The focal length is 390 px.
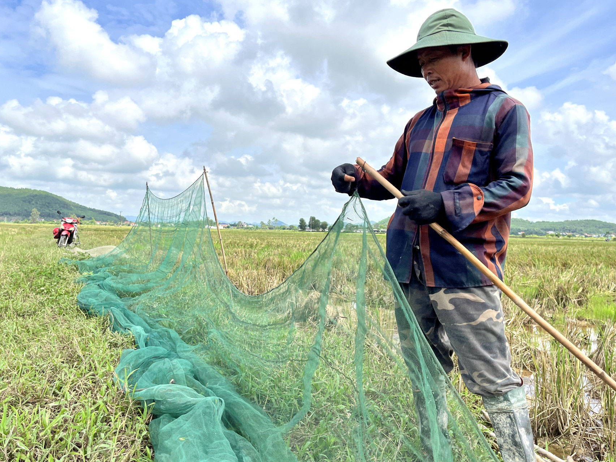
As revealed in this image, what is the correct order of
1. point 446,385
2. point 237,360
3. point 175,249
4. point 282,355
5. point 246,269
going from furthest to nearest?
point 246,269 > point 175,249 > point 237,360 > point 282,355 > point 446,385

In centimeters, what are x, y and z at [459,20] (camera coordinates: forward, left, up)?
(175, -69, 95)

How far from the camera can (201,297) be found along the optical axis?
12.3ft

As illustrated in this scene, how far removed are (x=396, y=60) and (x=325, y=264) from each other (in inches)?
43.1

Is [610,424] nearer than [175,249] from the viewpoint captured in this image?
Yes

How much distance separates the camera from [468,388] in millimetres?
1648

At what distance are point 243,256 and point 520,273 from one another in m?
6.51

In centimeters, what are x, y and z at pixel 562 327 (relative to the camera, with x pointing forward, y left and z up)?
(412, -272, -103)

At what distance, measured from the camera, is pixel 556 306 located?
18.0 ft

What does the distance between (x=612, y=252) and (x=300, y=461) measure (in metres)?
20.3

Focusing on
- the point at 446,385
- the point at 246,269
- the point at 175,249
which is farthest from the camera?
the point at 246,269

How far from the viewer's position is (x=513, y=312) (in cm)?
451

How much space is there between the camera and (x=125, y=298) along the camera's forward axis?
4636 millimetres

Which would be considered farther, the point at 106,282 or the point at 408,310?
the point at 106,282

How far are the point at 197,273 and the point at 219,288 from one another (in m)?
0.65

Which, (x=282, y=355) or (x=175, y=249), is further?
(x=175, y=249)

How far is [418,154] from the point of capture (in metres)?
1.85

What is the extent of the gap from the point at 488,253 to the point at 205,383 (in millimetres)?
1980

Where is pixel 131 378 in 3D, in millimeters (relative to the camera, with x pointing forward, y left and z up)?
(2502, 1138, -952)

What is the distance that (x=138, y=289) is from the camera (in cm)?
483

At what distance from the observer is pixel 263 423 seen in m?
2.00

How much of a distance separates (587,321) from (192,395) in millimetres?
5010

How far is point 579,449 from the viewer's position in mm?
2330
